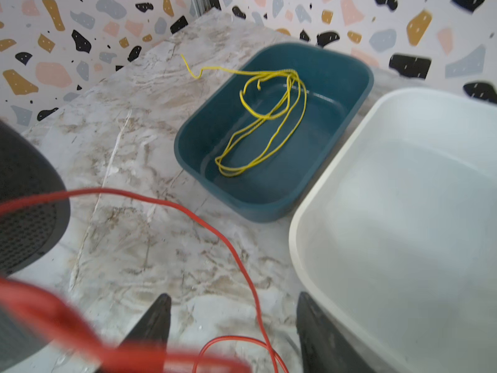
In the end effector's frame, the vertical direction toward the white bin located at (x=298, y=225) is down.
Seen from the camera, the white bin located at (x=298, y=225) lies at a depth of 182 millimeters.
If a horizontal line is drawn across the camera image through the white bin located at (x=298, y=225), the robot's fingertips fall below it.
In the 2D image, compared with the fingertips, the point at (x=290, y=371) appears lower.
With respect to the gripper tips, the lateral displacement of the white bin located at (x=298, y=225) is 58 millimeters right.
